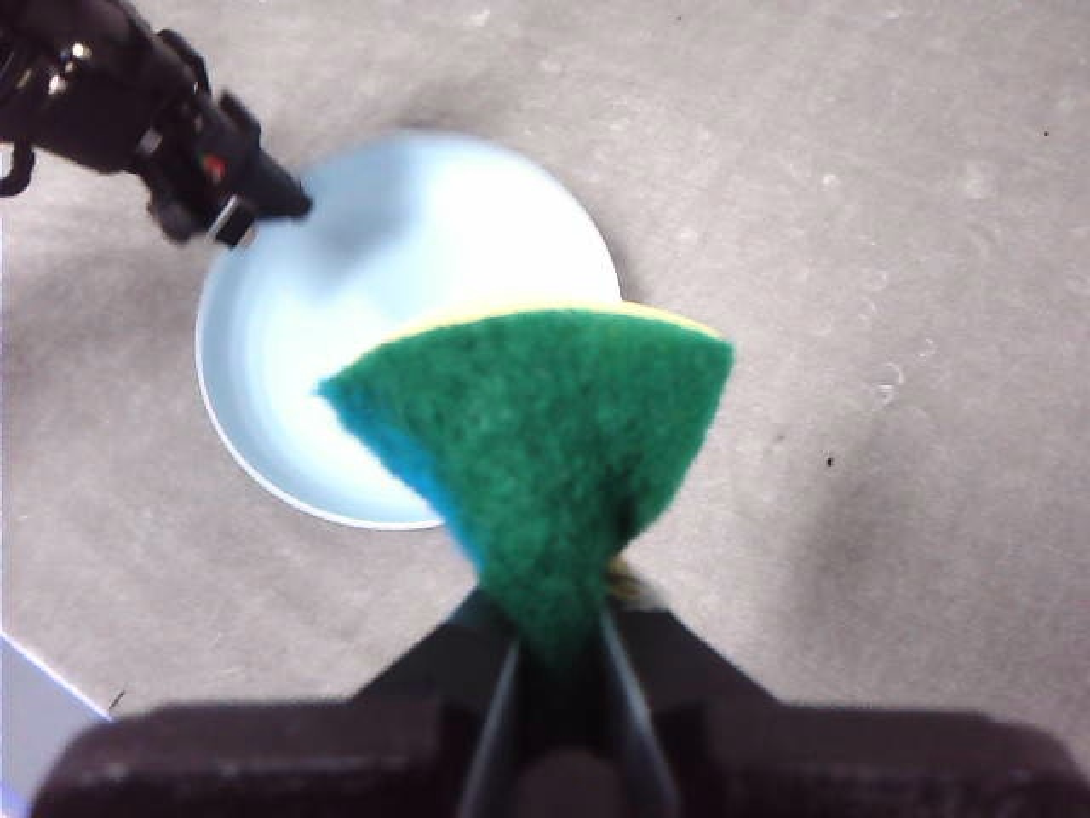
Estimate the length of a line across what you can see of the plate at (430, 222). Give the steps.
Real span ~ 22.1 cm
Edges: (255, 480), (518, 155)
Span in the image = sqrt((518 - 255)**2 + (480 - 155)**2) = 418 px
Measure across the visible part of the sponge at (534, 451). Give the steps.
Real span ~ 4.5 cm
Edges: (448, 522), (691, 322)
Span in the image = sqrt((691 - 448)**2 + (522 - 322)**2) = 315 px
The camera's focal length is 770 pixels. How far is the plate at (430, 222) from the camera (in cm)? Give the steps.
Depth = focal length * real span / span in the image = 770 * 22.1 / 418 = 40.7 cm
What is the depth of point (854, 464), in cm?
34.9
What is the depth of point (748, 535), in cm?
33.9
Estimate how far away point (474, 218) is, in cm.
41.9
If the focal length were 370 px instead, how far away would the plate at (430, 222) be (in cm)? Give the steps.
Depth = focal length * real span / span in the image = 370 * 22.1 / 418 = 19.6 cm
